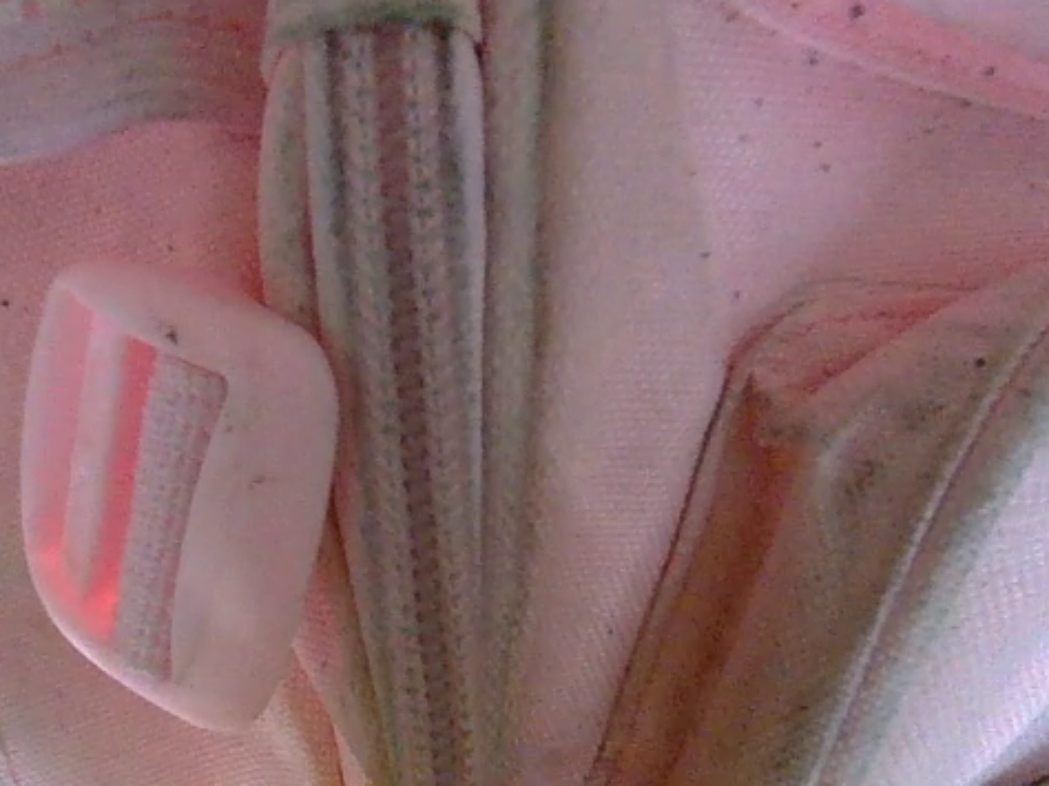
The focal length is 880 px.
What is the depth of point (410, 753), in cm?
8.1
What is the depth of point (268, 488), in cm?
7.8
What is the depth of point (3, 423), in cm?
9.7
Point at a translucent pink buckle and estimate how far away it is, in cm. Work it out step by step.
Position in the image: (182, 406)
Edge pixels: (138, 692), (204, 277)
Size in the image = √((204 - 138)² + (692 - 277)²) = 420 px
Real size ≈ 4.0 cm
Depth = focal length · real size / size in the image = 880 · 4.0 / 420 = 8.4 cm
